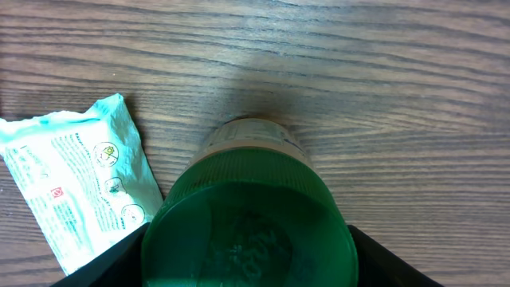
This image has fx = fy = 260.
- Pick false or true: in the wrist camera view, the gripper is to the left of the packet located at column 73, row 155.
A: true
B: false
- B: false
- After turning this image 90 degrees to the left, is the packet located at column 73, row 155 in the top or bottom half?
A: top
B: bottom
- B: bottom
